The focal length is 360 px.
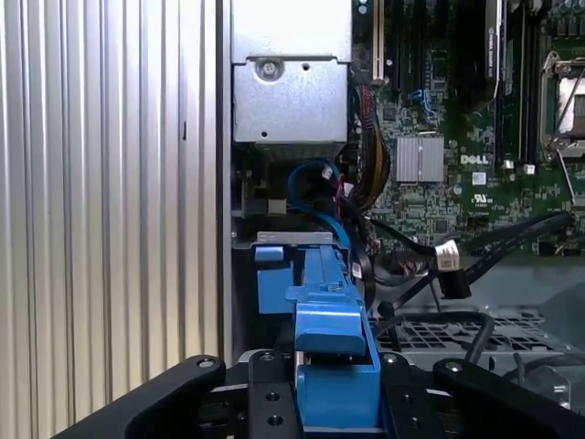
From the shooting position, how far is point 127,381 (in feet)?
1.231

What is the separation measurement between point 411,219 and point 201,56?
264 mm

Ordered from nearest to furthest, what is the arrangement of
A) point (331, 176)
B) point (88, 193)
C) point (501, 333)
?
point (331, 176) → point (501, 333) → point (88, 193)

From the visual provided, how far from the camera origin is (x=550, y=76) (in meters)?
0.334

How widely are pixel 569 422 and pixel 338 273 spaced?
0.095m

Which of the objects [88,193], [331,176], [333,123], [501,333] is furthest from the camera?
[88,193]

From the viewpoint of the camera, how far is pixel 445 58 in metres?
0.335

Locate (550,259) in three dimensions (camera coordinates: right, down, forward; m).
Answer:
(0.256, 0.036, 0.355)

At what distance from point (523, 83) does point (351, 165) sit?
0.565 feet

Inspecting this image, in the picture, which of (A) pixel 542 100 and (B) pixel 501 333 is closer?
(B) pixel 501 333

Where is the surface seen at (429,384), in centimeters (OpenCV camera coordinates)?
(4.1, 4.9, 10.8)

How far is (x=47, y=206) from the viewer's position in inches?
14.51

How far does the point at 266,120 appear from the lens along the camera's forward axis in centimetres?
19.8

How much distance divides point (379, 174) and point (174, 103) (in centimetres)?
22.3

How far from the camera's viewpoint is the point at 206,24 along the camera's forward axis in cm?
36.0

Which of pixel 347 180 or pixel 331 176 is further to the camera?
pixel 347 180

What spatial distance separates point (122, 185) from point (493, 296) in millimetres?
392

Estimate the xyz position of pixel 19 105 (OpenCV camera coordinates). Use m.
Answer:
(-0.279, -0.120, 0.364)

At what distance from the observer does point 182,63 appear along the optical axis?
1.186 ft

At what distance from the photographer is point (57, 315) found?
0.372m

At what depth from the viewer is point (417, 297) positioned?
0.359 meters

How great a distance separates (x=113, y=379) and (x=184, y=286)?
4.87 inches
